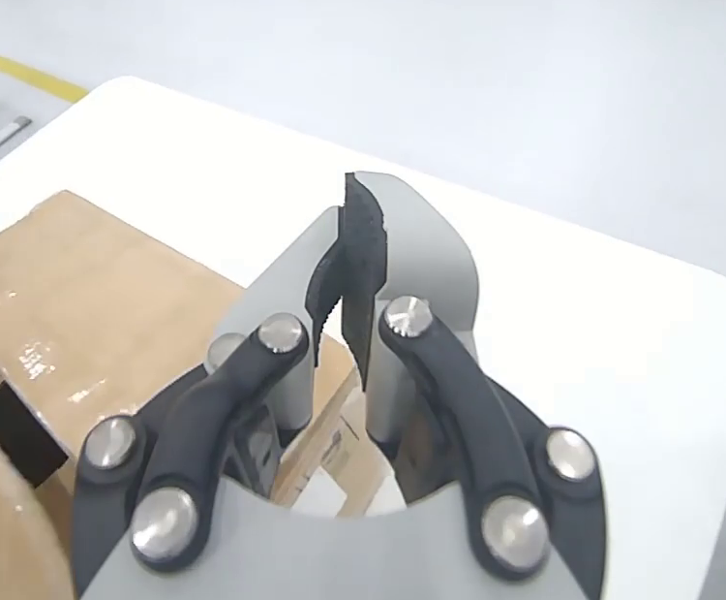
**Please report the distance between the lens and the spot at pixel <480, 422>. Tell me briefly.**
The estimated depth of the spot at pixel <480, 422> from the camera is 7.4 centimeters.

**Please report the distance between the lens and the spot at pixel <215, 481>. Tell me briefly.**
The estimated depth of the spot at pixel <215, 481> from the camera is 6.8 centimeters.

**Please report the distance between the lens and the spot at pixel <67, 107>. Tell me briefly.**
The estimated depth of the spot at pixel <67, 107> from the camera is 187.5 centimeters.

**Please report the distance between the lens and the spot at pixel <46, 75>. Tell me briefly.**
The estimated depth of the spot at pixel <46, 75> from the camera is 207.8 centimeters.

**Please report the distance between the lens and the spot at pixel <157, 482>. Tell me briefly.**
The estimated depth of the spot at pixel <157, 482> from the camera is 6.6 centimeters.

